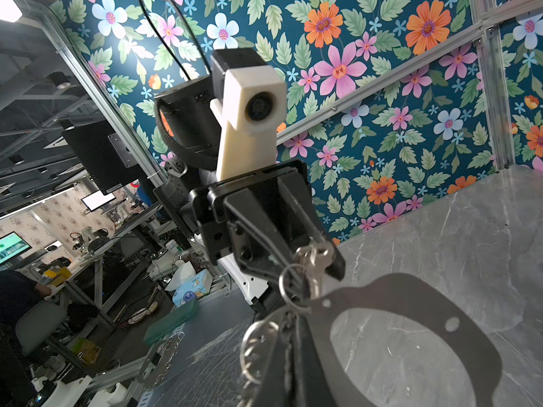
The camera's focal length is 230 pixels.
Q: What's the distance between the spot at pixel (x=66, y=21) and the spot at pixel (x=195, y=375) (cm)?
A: Approximately 94.5 centimetres.
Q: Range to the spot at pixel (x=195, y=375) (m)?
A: Approximately 0.637 metres.
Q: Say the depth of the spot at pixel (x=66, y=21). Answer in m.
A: Approximately 0.650 metres.
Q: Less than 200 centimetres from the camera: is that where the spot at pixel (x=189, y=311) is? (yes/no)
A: Yes.
